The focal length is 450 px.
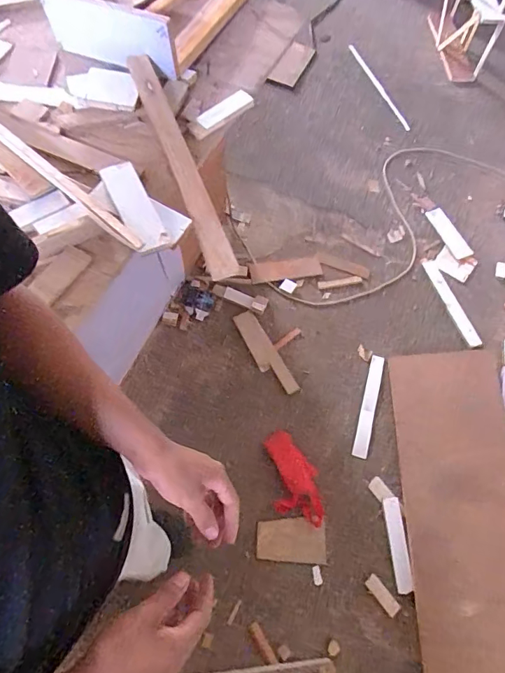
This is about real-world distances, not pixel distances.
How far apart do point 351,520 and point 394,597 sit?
0.22 metres

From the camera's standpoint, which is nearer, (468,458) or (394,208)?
(468,458)

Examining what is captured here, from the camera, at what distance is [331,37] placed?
208.4 centimetres

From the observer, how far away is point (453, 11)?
2.21 meters

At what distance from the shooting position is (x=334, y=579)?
50.33 inches

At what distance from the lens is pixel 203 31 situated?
42.41 inches

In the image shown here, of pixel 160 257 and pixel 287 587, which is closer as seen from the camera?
pixel 287 587

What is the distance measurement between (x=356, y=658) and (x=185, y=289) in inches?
46.39

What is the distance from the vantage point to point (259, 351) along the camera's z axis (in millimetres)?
1540

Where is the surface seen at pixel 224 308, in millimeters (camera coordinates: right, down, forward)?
(-98, -101, 1577)

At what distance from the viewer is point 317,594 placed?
1261 millimetres

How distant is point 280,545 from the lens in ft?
4.29

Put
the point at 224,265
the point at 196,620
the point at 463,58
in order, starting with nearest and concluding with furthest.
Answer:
the point at 196,620 → the point at 224,265 → the point at 463,58

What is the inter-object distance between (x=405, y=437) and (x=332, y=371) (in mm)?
312

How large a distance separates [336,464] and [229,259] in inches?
34.39

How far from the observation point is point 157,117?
881 millimetres

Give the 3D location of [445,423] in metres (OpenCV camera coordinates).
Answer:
(0.606, 0.271, 1.407)

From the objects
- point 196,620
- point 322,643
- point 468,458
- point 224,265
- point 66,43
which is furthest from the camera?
point 468,458

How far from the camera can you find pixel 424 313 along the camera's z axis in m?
1.62

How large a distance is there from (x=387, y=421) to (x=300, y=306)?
49.2 cm

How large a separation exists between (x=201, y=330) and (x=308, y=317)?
379mm

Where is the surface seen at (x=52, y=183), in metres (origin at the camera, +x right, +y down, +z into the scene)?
(-0.350, -0.268, 0.791)
